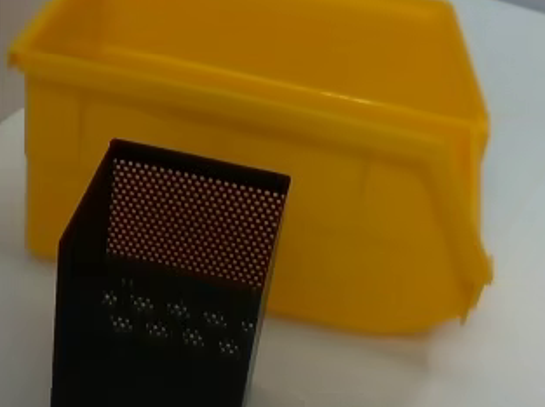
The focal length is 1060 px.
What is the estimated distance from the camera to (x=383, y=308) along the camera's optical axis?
0.497 meters

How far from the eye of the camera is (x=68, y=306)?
1.217ft

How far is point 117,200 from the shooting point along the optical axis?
1.415ft

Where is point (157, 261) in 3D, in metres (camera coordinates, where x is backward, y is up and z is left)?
(-0.445, -0.025, 0.048)

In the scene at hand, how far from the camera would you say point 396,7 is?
0.541 meters

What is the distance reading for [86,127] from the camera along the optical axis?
45.9cm

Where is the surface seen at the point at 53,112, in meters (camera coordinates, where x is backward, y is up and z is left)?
(-0.457, 0.040, 0.096)

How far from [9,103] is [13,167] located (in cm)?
5.4

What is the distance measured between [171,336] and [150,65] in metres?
0.233

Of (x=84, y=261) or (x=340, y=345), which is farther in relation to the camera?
(x=340, y=345)

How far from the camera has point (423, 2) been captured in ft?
1.778

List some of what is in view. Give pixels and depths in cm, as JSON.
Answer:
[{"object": "pen holder", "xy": [164, 346], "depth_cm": 37.7}, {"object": "trash can", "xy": [269, 155], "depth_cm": 45.4}]

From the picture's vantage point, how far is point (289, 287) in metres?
0.500

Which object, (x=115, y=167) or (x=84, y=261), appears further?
(x=115, y=167)

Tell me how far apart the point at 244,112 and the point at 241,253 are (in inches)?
2.30

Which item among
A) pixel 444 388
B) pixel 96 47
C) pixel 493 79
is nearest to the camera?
pixel 444 388

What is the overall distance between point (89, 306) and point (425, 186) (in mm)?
155

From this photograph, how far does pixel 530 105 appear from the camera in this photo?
0.732m
